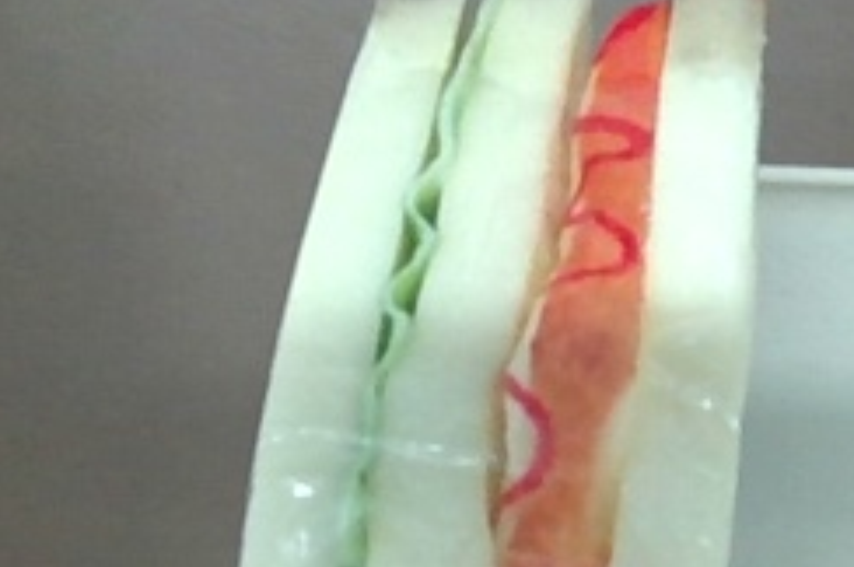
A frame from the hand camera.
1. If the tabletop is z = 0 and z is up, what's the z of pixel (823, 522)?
0.0 cm
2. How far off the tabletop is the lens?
29.8 cm
